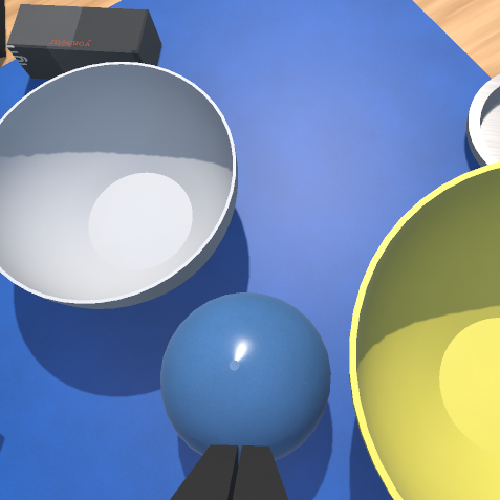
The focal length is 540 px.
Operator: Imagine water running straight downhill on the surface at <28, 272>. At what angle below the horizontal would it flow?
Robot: ~70°
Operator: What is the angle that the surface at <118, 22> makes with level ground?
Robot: ~0°
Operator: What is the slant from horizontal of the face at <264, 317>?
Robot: ~37°
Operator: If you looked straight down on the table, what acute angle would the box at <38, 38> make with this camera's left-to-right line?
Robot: ~7°
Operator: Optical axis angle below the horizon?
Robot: ~69°
